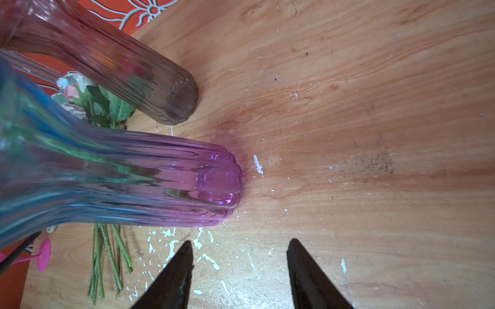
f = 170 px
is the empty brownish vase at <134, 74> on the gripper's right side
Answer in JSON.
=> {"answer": false}
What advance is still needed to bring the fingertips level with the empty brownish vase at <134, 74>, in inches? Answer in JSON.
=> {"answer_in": 7.5}
